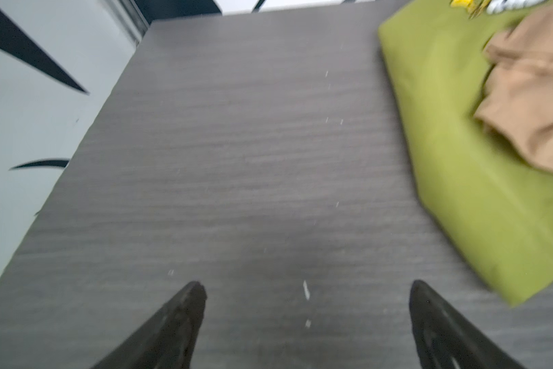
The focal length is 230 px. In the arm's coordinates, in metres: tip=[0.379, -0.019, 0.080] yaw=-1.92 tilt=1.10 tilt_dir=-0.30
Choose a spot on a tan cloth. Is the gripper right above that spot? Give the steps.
Tan cloth: pixel (552, 102)
Spot straight below the gripper: (311, 314)
Error right in the picture ≈ 0.198 m
Error up in the picture ≈ 0.128 m
Picture right, in the arm's axes = (cos(yaw), sin(yaw)) = (cos(-1.92), sin(-1.92)) = (-0.342, -0.940)
Picture up, in the arm's axes = (-sin(yaw), cos(yaw)) = (0.940, -0.342)
Move = error right × picture right + error up × picture up = 0.198 × (-0.342, -0.940) + 0.128 × (0.940, -0.342) = (0.053, -0.230) m
New position = tip + move = (0.379, -0.019) + (0.053, -0.230) = (0.432, -0.249) m
Distance to move = √(0.053² + (-0.230)²) = 0.236 m
Lined up (within 0.02 m)? 0.236 ≥ 0.02, so no
